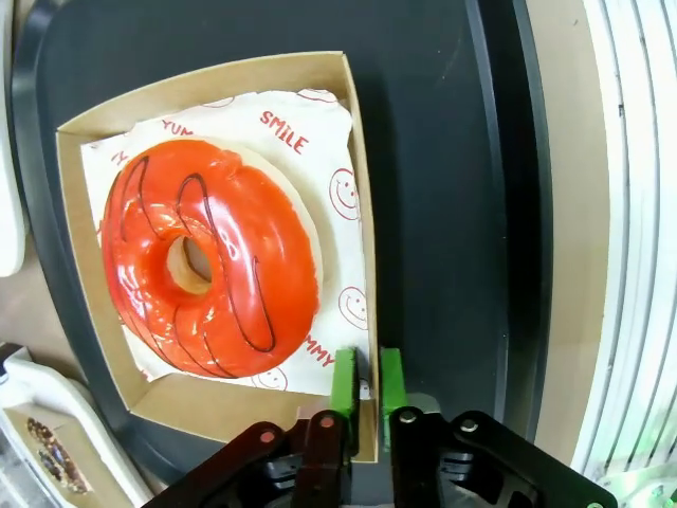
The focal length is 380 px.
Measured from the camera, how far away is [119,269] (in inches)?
4.89

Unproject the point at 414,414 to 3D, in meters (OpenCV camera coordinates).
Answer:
(0.022, 0.044, 0.103)

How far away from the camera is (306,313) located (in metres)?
0.122

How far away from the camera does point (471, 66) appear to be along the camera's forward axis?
11.7 cm

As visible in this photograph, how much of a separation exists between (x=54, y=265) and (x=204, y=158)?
0.542ft

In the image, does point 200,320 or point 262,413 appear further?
point 262,413

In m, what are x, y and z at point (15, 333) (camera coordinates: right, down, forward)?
(-0.301, 0.069, 0.261)

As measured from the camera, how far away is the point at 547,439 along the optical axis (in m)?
0.152

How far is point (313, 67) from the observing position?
0.103 m

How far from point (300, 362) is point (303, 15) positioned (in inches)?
5.48

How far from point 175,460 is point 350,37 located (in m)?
0.278

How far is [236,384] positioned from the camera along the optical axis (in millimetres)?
172

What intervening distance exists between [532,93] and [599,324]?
95 millimetres

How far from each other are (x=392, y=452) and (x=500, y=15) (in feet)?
0.461

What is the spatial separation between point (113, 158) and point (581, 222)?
0.617 ft

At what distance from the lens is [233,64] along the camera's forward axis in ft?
0.331

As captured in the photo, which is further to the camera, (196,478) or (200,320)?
(200,320)

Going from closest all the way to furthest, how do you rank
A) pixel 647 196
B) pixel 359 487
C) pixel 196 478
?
pixel 196 478 < pixel 359 487 < pixel 647 196

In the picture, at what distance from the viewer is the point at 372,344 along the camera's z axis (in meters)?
0.132

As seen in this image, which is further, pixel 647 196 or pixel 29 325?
pixel 29 325

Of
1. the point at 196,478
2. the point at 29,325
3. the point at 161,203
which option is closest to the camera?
the point at 196,478

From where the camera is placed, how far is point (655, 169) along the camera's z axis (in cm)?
20.8

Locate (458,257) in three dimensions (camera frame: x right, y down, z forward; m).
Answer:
(0.045, -0.001, 0.139)
